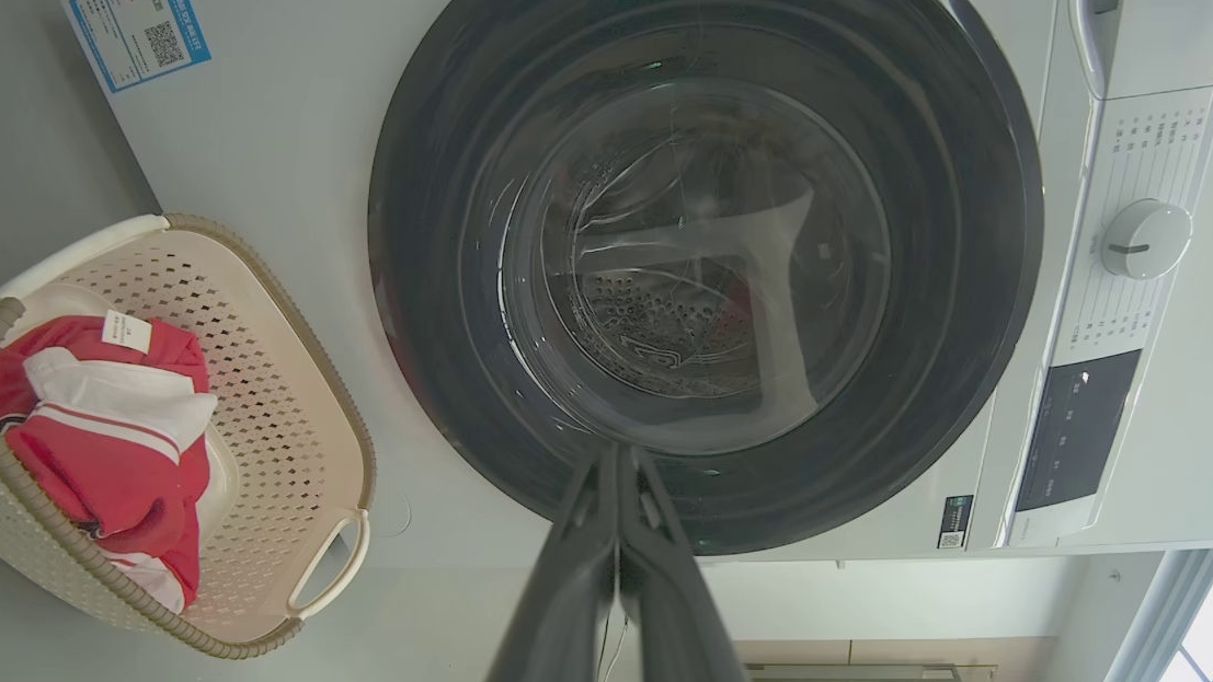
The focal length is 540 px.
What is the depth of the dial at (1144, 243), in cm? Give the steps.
Real size ≈ 4.7 cm
Edges: (1135, 278), (1157, 201)
Size in the image = √((1157 − 1135)² + (278 − 201)²) = 80 px
Distance = focal length × real size / size in the image = 540 × 4.7 / 80 = 31.7 cm
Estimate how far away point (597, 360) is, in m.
0.491
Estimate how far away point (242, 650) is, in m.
0.346
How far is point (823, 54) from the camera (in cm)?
34.3
